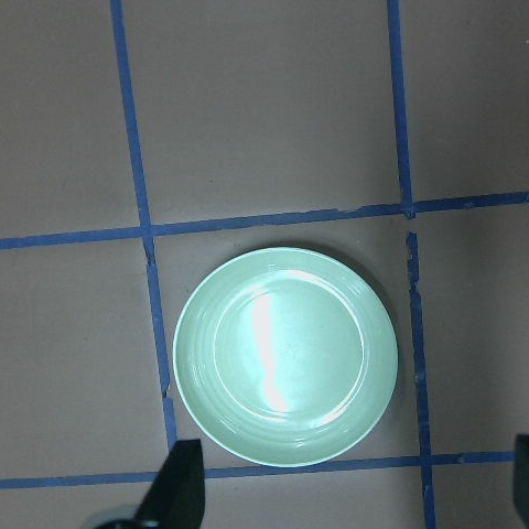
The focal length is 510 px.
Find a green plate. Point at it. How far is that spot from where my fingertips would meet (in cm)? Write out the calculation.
Where the fingertips would meet: at (354, 449), depth: about 16.0 cm
Green plate: at (285, 354), depth: about 48.4 cm
Ahead = object depth - fingertip depth = 48.4 - 16.0 = 32.4 cm
Right of the fingertips: about -4.1 cm
Down from the fingertips: about 2.8 cm
Straight-line distance = sqrt(ahead^2 + right^2 + down^2) = sqrt(32.4^2 + (-4.1)^2 + 2.8^2) = 32.8 cm
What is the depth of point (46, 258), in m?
0.486
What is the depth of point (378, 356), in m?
0.475
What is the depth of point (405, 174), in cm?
46.1
